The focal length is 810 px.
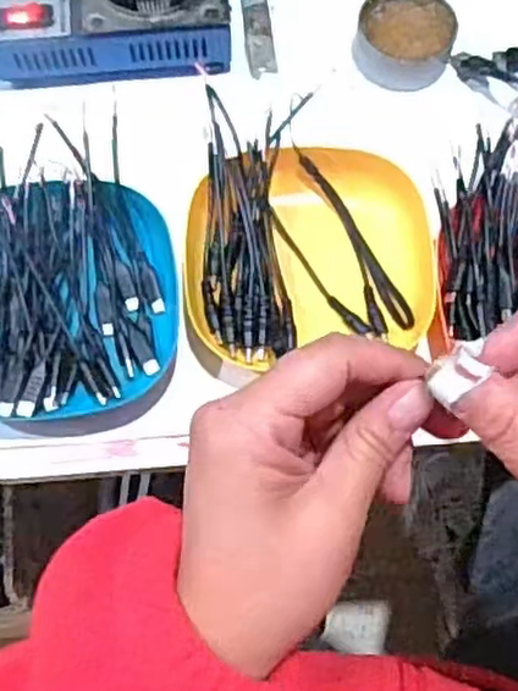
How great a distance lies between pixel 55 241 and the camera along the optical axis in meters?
0.461

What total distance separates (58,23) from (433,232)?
0.256m

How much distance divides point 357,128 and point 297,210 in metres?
0.061

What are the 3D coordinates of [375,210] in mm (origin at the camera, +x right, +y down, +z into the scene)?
(71, -82, 485)

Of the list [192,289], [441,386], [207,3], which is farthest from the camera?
[207,3]

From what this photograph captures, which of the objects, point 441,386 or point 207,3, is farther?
point 207,3

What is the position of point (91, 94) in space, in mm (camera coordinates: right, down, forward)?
(-94, -141, 459)

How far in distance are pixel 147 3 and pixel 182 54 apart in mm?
35

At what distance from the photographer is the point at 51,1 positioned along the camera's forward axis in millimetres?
498

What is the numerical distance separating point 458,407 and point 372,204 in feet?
0.835

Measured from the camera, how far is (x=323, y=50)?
536mm

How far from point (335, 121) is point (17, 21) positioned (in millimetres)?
198

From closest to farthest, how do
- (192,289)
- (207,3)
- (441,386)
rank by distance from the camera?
(441,386) → (192,289) → (207,3)

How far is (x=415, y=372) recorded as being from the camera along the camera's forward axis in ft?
0.879

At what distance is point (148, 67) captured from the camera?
511 millimetres

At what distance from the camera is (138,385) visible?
44.3cm

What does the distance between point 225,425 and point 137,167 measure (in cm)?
25.3

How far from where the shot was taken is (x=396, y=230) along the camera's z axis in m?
0.477

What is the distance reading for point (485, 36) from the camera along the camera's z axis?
0.535 m

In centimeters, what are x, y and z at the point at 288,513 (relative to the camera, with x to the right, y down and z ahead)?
(1.0, 5.3, 25.1)

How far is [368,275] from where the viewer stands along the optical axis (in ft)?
1.553

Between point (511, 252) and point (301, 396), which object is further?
point (511, 252)

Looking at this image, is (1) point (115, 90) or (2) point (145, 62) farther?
(2) point (145, 62)
